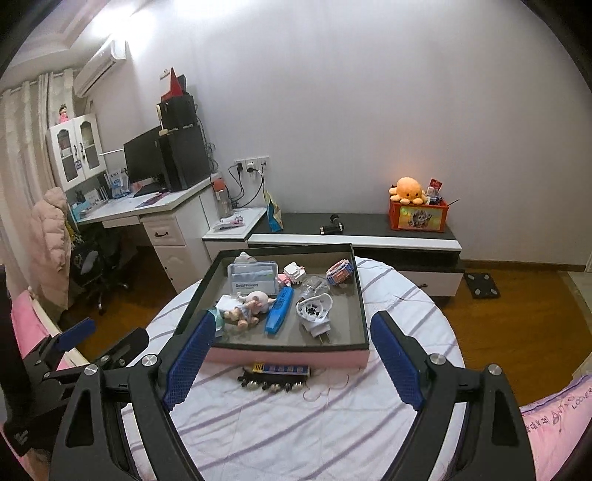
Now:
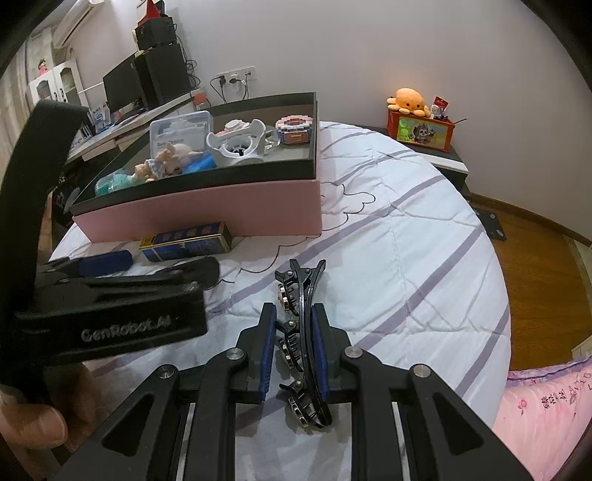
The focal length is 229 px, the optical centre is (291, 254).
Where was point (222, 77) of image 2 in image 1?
[239, 164]
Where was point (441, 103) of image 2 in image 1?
[436, 184]
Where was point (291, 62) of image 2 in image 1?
[303, 154]
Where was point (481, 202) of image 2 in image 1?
[475, 266]
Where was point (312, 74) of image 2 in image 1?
[322, 167]
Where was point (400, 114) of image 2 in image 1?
[401, 205]
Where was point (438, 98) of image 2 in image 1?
[433, 180]
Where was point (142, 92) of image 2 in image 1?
[165, 172]
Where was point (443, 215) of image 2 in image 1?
[431, 343]
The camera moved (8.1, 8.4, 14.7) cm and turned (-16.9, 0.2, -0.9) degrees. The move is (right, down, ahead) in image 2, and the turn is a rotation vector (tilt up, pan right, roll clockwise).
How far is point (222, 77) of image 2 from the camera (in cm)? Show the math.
Same point in image 1: (239, 164)
Lens distortion: too large to triangulate
Depth by eye ≈ 101.1 cm
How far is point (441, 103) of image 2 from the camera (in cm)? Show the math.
Same point in image 1: (436, 184)
Lens distortion: too large to triangulate
Depth by eye ≈ 79.5 cm
